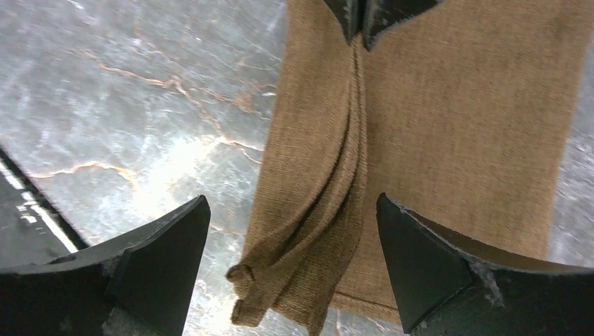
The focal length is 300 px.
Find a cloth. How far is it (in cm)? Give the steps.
Location: (427, 119)
Endpoints: (269, 132), (554, 190)
Span in the image = sqrt((554 - 269)^2 + (190 - 132)^2) = 291 px
Actual span: about 17.4 cm
Distance = focal length * actual span / span in the image = 300 * 17.4 / 291 = 17.9 cm
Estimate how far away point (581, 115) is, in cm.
18.6
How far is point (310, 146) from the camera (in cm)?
18.3
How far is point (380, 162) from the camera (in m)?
0.183
